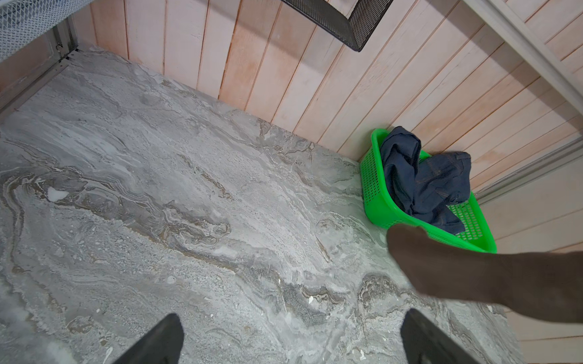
Checking the surface at (72, 329) against the surface at (557, 31), the one with less depth is the surface at (72, 329).
Of the pair the surface at (473, 93) and the surface at (329, 348), the one farther out is the surface at (473, 93).
The estimated depth of the surface at (291, 304) from the camera is 34.9 cm.
The difference in camera distance, the surface at (155, 131) minus the surface at (183, 214), is 5.6 cm.
